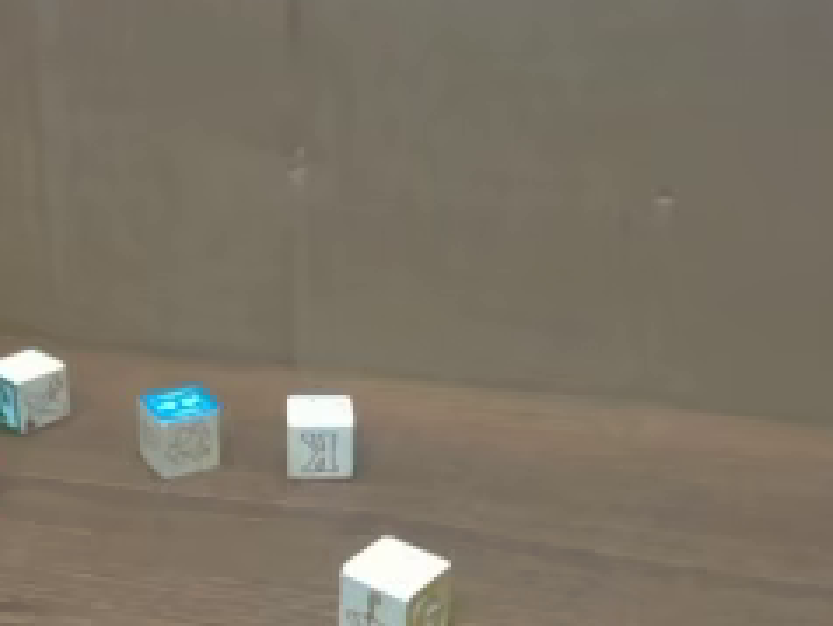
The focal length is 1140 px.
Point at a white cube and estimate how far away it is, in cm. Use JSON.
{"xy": [390, 578], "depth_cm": 40.5}
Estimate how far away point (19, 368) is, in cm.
56.2
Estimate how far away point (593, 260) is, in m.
0.598
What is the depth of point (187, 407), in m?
0.525
